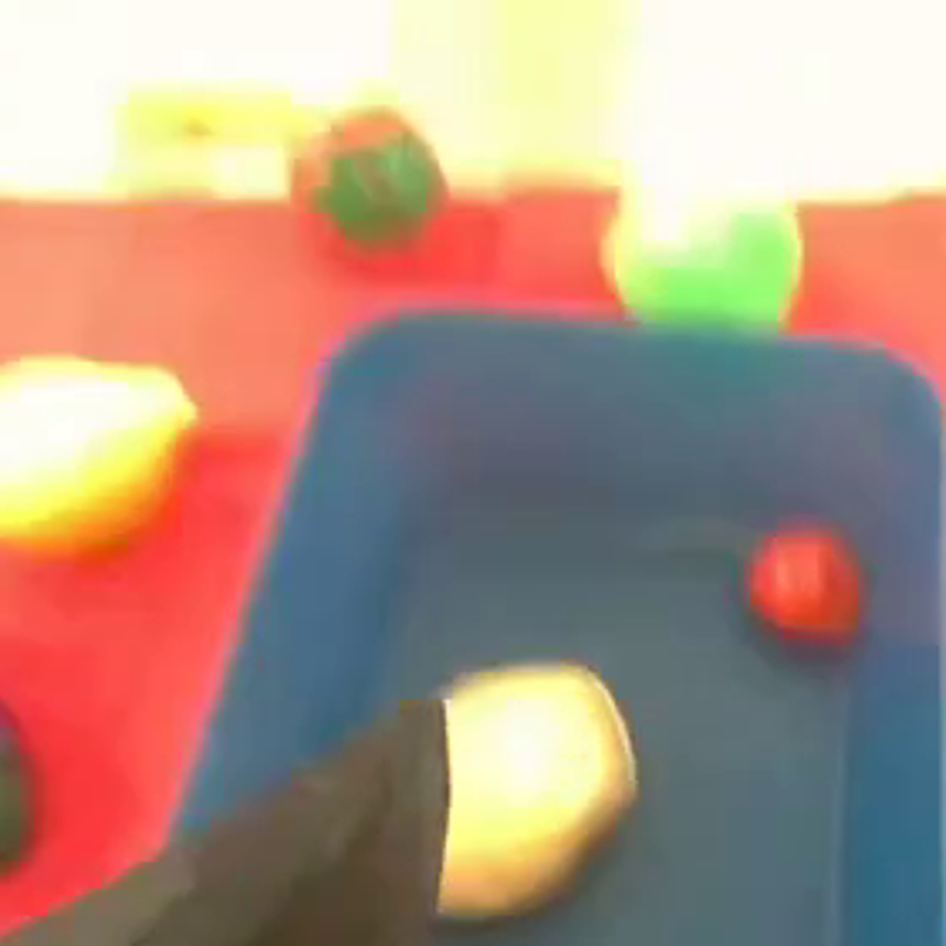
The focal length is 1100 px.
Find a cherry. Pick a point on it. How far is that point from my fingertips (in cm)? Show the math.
Where the fingertips would meet: pixel (716, 790), depth: about 10.9 cm
Cherry: pixel (805, 576), depth: about 25.2 cm
Ahead = object depth - fingertip depth = 25.2 - 10.9 = 14.3 cm
Right of the fingertips: about 3.4 cm
Down from the fingertips: about -2.5 cm
Total distance = sqrt(ahead^2 + right^2 + down^2) = sqrt(14.3^2 + 3.4^2 + (-2.5)^2) = 14.9 cm
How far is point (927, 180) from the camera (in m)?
0.35
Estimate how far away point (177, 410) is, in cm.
27.5
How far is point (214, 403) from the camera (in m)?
0.31
